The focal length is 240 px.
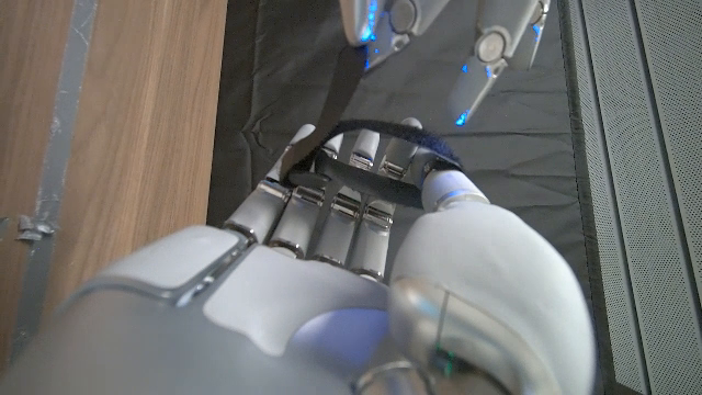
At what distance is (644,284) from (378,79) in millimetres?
1357

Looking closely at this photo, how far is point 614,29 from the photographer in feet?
3.724

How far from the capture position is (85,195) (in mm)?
251

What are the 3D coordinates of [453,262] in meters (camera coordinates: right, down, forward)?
(0.024, 0.013, 0.059)

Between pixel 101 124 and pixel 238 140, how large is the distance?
0.827ft

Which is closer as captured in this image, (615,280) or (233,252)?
(233,252)

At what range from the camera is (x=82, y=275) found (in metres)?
0.249

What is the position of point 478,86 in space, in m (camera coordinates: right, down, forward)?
(0.050, -0.045, 0.098)

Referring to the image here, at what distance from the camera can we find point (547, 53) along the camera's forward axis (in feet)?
2.022

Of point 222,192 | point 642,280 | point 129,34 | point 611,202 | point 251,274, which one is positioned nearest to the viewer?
point 251,274

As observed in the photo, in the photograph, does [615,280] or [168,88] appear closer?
[168,88]

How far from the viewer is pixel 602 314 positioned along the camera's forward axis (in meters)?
0.551

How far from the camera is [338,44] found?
56.2cm

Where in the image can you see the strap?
(376, 183)

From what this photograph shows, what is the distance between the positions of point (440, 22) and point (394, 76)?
0.598ft

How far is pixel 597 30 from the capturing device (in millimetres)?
1200

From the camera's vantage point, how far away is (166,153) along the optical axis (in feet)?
1.209
